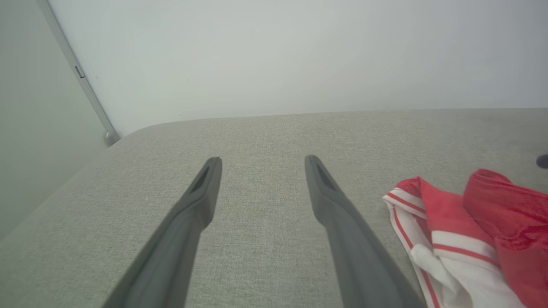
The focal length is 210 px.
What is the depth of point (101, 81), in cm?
65.6
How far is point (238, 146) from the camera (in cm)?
34.6
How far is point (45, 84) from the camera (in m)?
0.530
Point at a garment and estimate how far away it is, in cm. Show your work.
Position in the image: (450, 246)
Edges: (414, 266), (486, 233)
Span in pixels = √((486 - 414)² + (266 - 233)²) = 79 px
Physical span ≈ 5.6 cm
Depth = focal length × physical span / span in pixels = 210 × 5.6 / 79 = 14.9 cm
